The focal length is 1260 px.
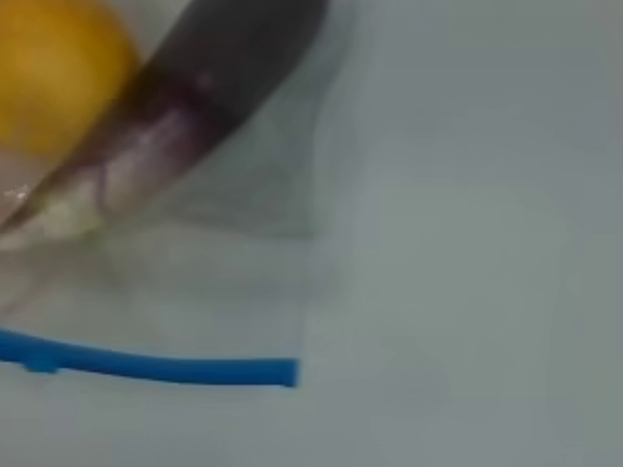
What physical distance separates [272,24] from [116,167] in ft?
0.261

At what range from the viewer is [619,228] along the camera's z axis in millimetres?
464

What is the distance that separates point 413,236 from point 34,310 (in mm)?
151

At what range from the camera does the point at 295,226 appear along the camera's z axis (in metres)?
0.493

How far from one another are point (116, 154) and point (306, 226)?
3.03 inches

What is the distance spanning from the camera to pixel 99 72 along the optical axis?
475 mm

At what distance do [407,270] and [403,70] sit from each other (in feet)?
0.284

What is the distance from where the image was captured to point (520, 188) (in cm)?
48.0

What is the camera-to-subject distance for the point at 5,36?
1.529 feet

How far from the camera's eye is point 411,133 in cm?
49.9

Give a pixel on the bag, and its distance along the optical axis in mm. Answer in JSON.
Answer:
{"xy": [274, 188], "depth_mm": 501}

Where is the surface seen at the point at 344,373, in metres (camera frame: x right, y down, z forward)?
(0.012, 0.051, 0.461)

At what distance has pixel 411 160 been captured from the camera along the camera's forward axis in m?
0.494

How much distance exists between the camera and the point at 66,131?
48.0 centimetres

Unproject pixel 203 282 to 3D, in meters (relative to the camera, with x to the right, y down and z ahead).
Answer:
(-0.042, 0.019, 0.490)
